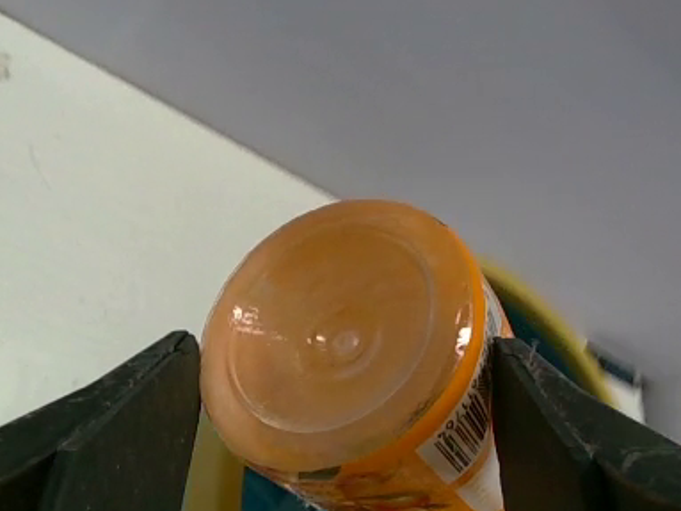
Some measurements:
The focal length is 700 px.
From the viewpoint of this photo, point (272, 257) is 0.16 m away.
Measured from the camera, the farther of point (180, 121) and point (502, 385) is point (180, 121).
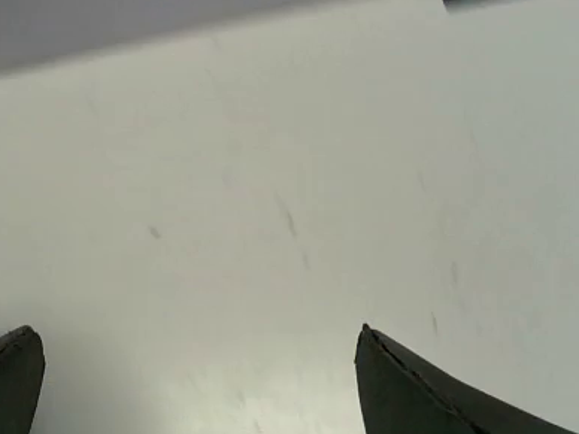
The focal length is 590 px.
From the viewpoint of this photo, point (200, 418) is 0.39 m away.
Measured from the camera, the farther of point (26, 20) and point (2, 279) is point (26, 20).
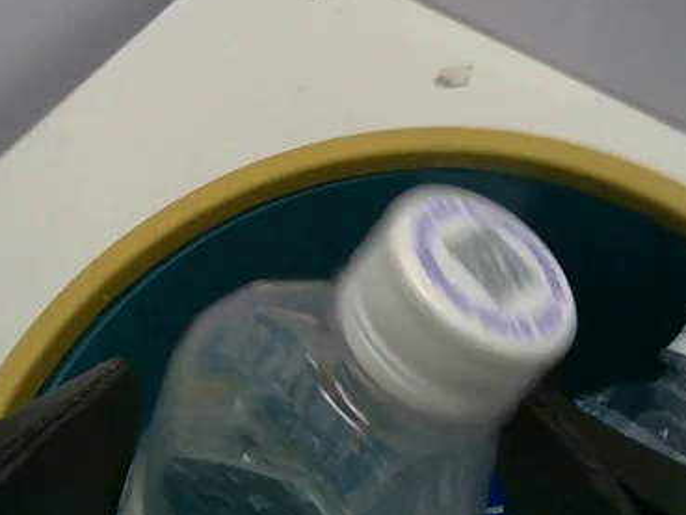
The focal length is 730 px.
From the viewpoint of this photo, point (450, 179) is 0.23 m away.
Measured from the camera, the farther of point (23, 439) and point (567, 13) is point (567, 13).
